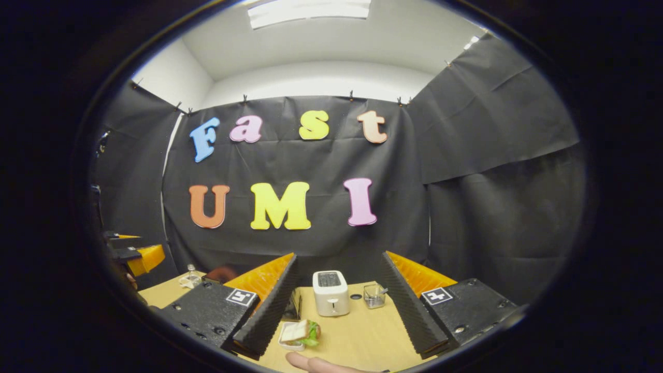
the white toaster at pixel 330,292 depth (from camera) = 48 cm
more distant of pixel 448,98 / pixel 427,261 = pixel 427,261
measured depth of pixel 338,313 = 46 cm
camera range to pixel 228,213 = 85 cm
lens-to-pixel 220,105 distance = 88 cm
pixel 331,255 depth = 87 cm
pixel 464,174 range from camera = 61 cm
